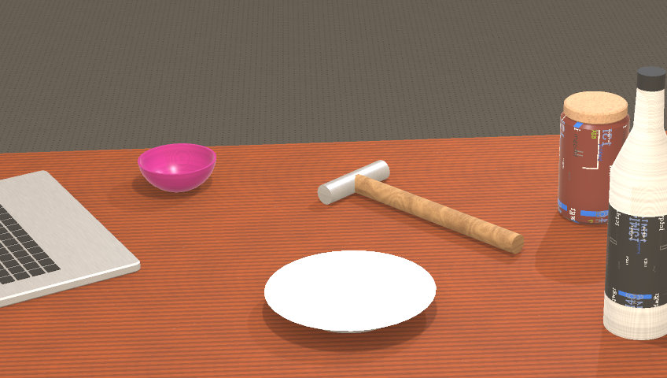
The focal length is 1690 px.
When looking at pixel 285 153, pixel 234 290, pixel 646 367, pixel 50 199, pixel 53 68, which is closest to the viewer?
pixel 646 367

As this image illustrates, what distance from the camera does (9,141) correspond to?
4368mm

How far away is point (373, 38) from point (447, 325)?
3183mm

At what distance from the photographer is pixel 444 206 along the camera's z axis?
2126 millimetres

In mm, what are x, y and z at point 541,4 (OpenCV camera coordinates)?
(652, -578, 5282)

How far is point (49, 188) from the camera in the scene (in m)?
2.241

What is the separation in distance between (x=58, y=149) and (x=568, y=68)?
1454mm

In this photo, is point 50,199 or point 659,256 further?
point 50,199

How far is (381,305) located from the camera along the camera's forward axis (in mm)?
1938

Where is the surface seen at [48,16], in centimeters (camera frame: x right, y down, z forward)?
(-89.6, -54.3, 529.7)

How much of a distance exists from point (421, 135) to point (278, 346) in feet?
8.217

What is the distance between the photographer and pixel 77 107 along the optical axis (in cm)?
457.5

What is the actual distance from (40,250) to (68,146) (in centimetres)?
228.9

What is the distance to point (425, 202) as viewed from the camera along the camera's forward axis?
214.0 centimetres

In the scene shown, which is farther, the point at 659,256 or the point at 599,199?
the point at 599,199

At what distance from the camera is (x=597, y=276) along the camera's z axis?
1.998m

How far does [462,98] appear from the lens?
4.562 meters
